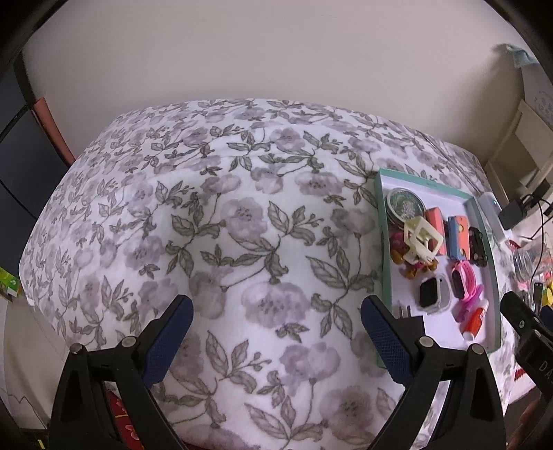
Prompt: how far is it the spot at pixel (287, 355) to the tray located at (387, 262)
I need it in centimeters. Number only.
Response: 16.1

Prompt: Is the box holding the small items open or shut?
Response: Open

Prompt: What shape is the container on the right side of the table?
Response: It is rectangular.

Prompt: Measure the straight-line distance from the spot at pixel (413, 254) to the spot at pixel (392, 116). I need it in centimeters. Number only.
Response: 43.2

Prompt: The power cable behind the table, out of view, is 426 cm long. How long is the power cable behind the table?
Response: The power cable is 426 cm long.

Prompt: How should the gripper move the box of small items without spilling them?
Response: Grip it firmly by a side wall and keep it level as you move it.

